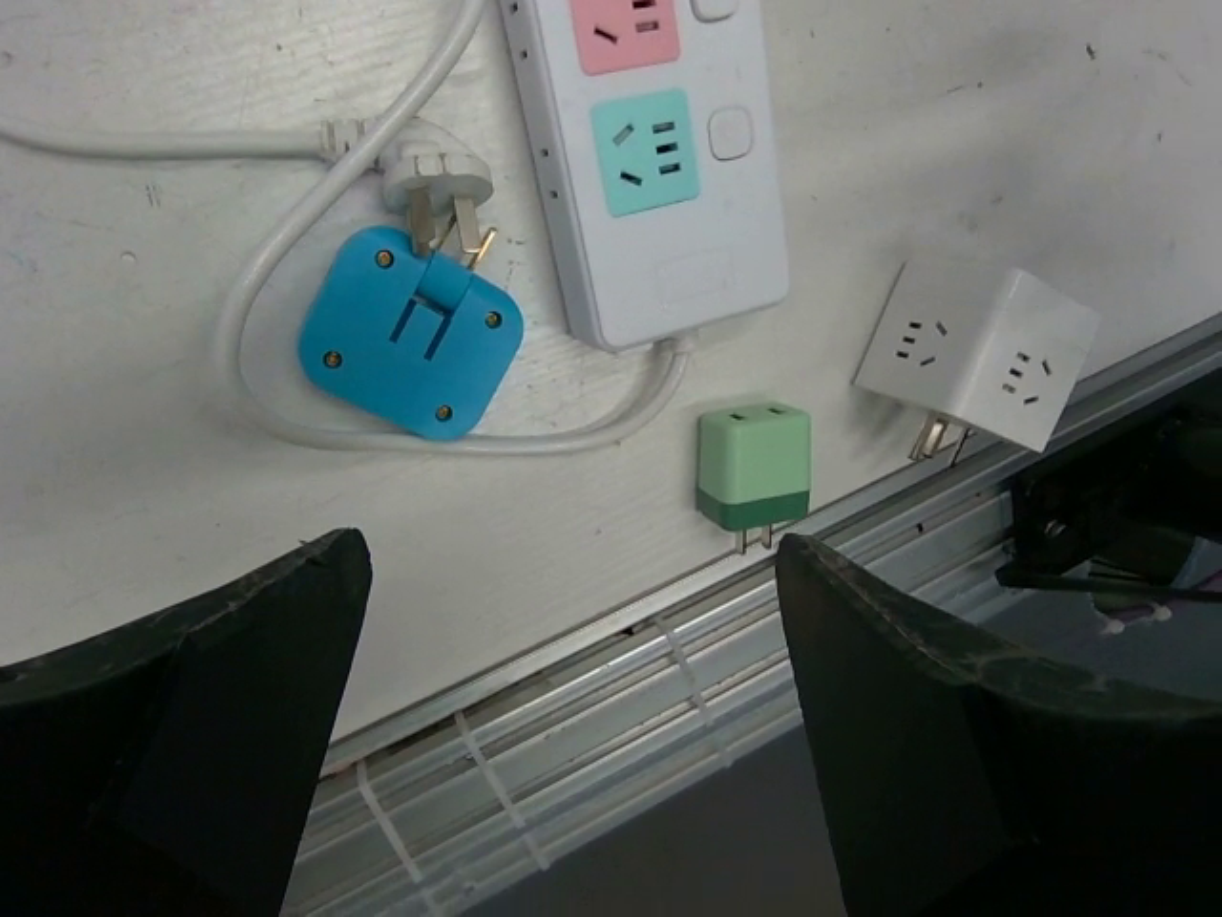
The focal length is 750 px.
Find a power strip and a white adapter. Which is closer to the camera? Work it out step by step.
Power strip: pixel (646, 104), depth ≈ 23.5 cm
White adapter: pixel (978, 344), depth ≈ 27.8 cm
Depths: 23.5 < 27.8
Closer to the camera: power strip
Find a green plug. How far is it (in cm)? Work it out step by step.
Location: (753, 482)
Endpoints: (754, 407), (754, 528)
Size in pixels = 528 - 407 = 121 px
Real size ≈ 4.9 cm
Depth = focal length × real size / size in pixels = 750 × 4.9 / 121 = 30.4 cm
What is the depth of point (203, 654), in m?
0.089
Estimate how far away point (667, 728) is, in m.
0.358
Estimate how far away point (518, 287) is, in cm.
26.9
